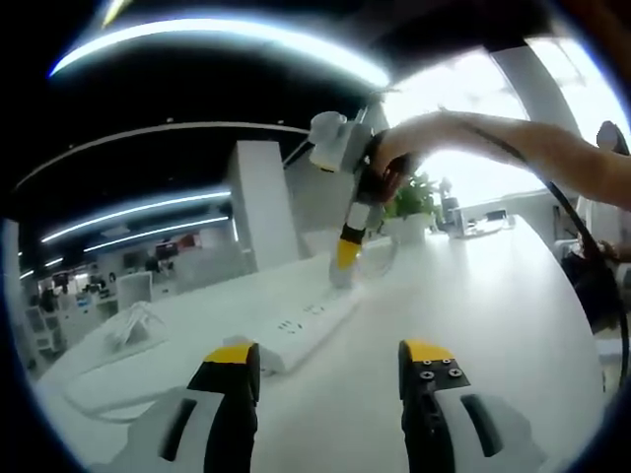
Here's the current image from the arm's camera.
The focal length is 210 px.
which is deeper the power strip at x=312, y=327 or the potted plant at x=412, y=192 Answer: potted plant
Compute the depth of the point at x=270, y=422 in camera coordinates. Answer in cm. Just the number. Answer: 9.7
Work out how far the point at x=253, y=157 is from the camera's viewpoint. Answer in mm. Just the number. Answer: 2436
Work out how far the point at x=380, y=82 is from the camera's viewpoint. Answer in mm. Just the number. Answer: 1841
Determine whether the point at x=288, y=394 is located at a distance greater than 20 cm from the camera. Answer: no
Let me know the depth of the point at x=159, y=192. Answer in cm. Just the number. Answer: 276.7
